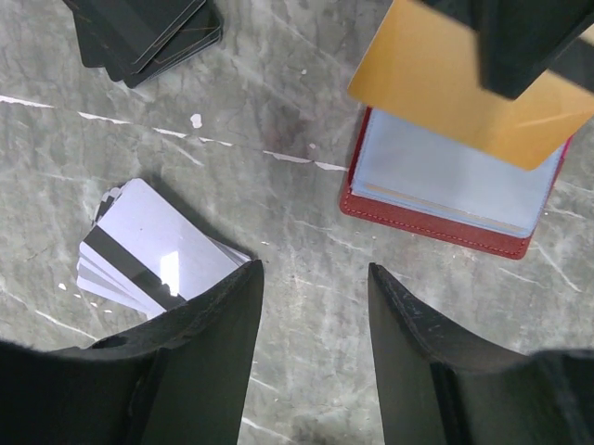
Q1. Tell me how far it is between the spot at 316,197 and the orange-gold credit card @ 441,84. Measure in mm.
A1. About 100mm, straight-line.

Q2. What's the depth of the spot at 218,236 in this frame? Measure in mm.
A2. It's roughly 226mm from the lens.

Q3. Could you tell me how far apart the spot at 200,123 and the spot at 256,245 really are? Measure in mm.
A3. The distance is about 70mm.

